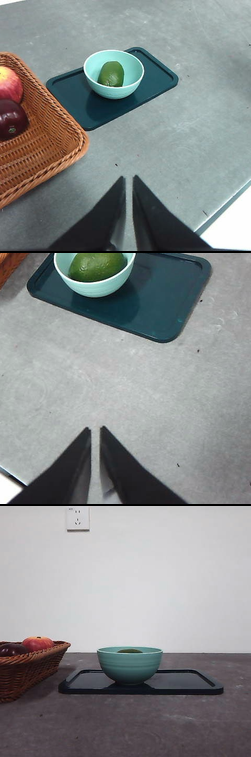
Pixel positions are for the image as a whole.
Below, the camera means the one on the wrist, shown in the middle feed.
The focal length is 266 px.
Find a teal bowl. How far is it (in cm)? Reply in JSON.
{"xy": [120, 279], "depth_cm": 37.1}
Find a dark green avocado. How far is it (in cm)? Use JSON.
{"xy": [98, 263], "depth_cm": 38.5}
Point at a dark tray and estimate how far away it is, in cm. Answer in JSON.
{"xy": [166, 296], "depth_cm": 40.0}
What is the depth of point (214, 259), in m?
0.422
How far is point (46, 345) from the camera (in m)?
0.399
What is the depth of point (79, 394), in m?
0.354
